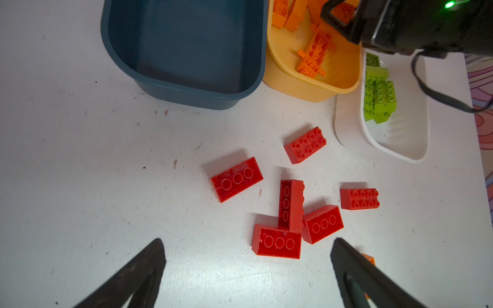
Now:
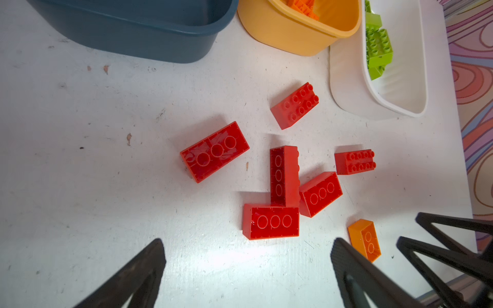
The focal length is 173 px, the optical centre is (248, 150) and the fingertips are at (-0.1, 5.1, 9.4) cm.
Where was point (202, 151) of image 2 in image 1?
[226, 178]
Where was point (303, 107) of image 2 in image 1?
[312, 147]
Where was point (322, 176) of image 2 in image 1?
[325, 209]
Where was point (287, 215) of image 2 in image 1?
[291, 239]
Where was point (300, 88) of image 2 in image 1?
[310, 131]
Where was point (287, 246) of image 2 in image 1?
[289, 267]
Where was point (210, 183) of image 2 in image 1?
[229, 203]
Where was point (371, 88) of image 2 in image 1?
[369, 136]
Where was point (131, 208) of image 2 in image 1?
[171, 215]
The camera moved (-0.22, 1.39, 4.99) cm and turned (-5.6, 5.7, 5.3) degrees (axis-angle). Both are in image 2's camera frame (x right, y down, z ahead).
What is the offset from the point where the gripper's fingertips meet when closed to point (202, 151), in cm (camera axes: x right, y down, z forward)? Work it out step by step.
In image 1: (226, 178)
Lens distortion: small, but non-square pixels can throw off triangulation
Depth by eye ≈ 16.7 cm
Right of the camera = (x - centre x) × depth / focal length = (202 - 248) × 16.7 / 173 = -4.4 cm
Down from the camera = (y - centre y) × depth / focal length = (151 - 150) × 16.7 / 173 = 0.1 cm
From the fingertips = (right, down, depth) - fingertips = (-4.4, 0.1, 16.7) - (-0.1, 5.1, 9.4) = (-4.3, -5.0, 7.3) cm
Between the fingers? no
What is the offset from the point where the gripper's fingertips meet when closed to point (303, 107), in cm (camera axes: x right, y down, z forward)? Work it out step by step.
In image 1: (312, 147)
Lens distortion: small, but non-square pixels can throw off triangulation
Depth by eye ≈ 22.8 cm
Right of the camera ≈ 7.4 cm
Down from the camera ≈ -5.4 cm
From the fingertips = (right, down, depth) - fingertips = (7.4, -5.4, 22.8) - (-0.1, 5.1, 9.4) = (7.5, -10.5, 13.4) cm
Between the fingers? no
